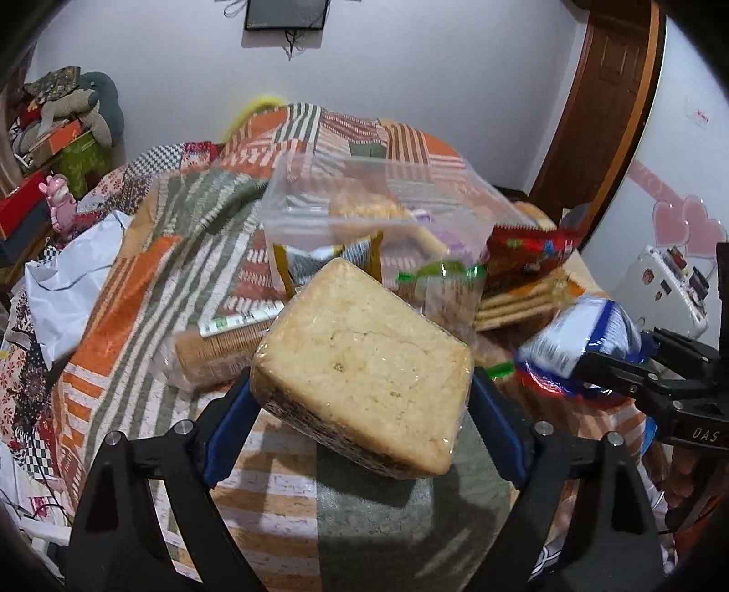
Quick one: pixel column 336, row 333 or pixel column 517, row 132, which is farther out from the camera?

pixel column 517, row 132

How much distance separates the camera from pixel column 570, row 408? A rough figure will do.

~6 inches

How far is pixel column 143, row 308 from where the picture was taken? A rough figure will do.

~8 inches

So which is further, pixel column 454, row 90 or pixel column 226, row 495?

pixel column 454, row 90

